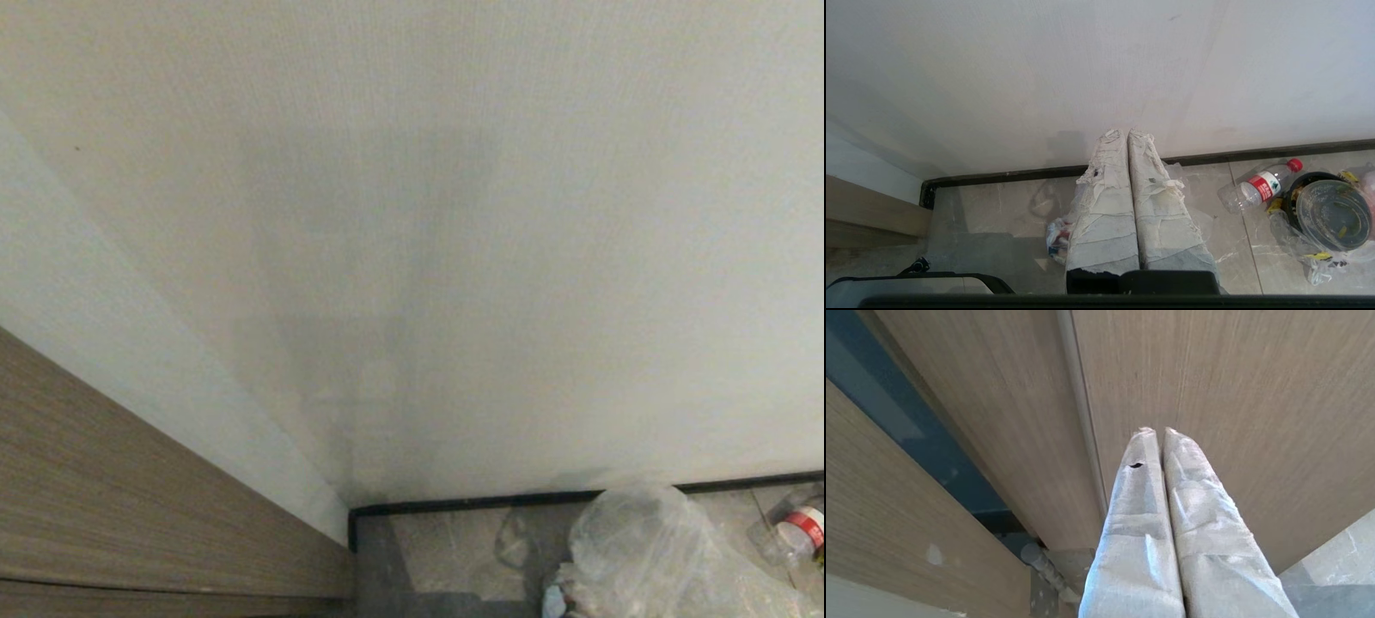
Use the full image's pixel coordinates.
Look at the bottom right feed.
Distance, the surface at (1358, 547) to the surface at (1324, 597)? Report lengths in centimeters. Roughly is fine.
11
Distance, the surface at (1362, 614) to the surface at (1361, 554)? Report lengths in centimeters. Roughly is fine.
10
Does the surface at (1358, 547) fall at a range of less than 50 cm from the camera?
No.
What's the range from the camera to the surface at (1362, 614)? Report lengths in centimeters. Roughly is fine.
66
Under 50 cm from the camera, the surface at (1361, 554)?
No.
Looking at this photo, what's the depth of the surface at (1324, 597)? Report lengths in centimeters. Roughly is fine.
67
